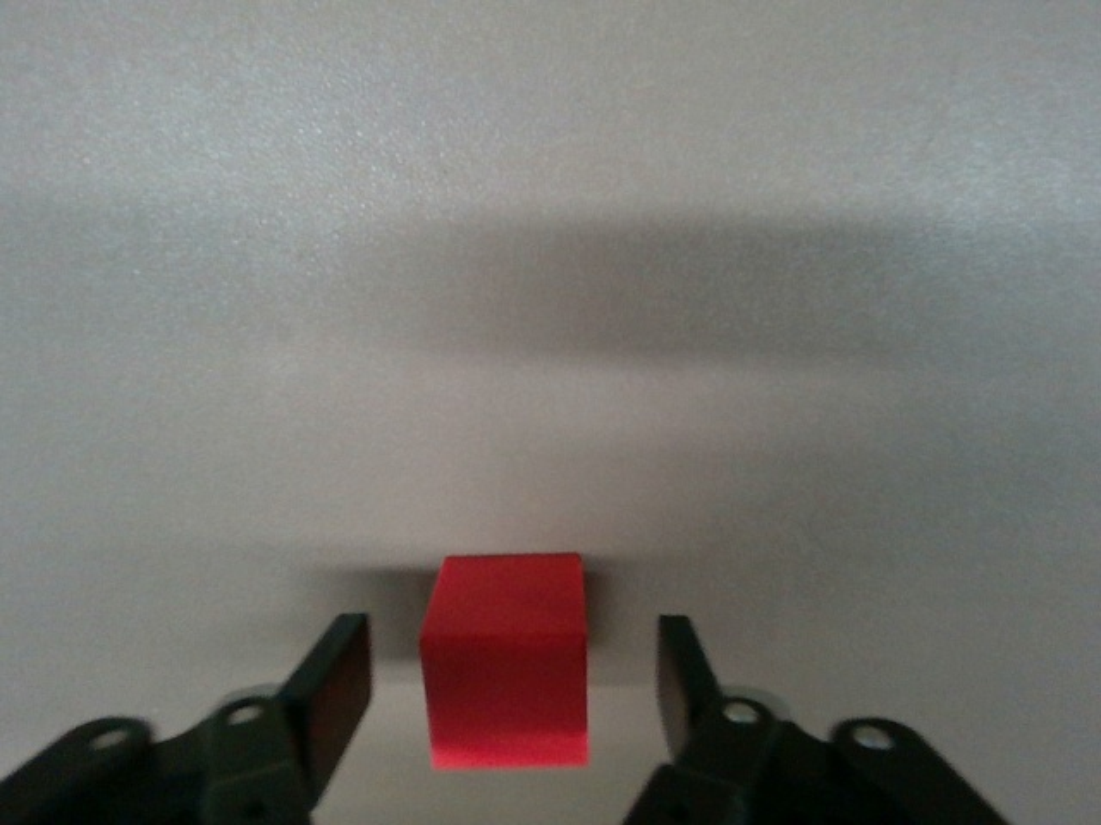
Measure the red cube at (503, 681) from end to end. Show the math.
Actual size ≈ 4.5 cm
Opposite edges: (502, 556), (505, 769)
Size in pixels = √((505 - 502)² + (769 - 556)²) = 213 px
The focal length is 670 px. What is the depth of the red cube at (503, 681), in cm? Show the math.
Distance = focal length · actual size / size in pixels = 670 · 4.5 / 213 = 14.2 cm
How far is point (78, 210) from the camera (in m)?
0.14
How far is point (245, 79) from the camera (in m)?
0.13
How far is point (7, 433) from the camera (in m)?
0.15
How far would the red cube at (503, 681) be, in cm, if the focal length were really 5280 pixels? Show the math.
Distance = focal length · actual size / size in pixels = 5280 · 4.5 / 213 = 111.5 cm
